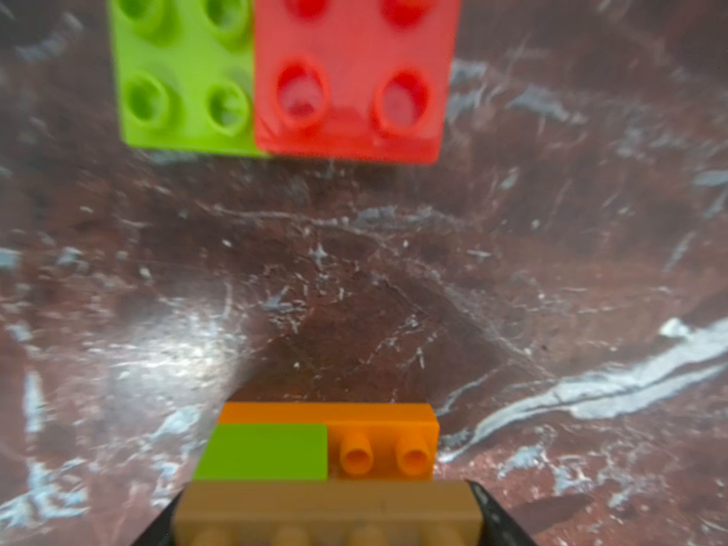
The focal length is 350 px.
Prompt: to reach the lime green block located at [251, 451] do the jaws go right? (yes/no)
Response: No

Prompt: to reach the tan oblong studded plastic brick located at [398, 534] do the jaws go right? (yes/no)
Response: Yes

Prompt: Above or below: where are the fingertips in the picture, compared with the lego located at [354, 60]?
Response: Below

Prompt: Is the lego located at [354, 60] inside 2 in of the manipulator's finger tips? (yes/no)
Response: No

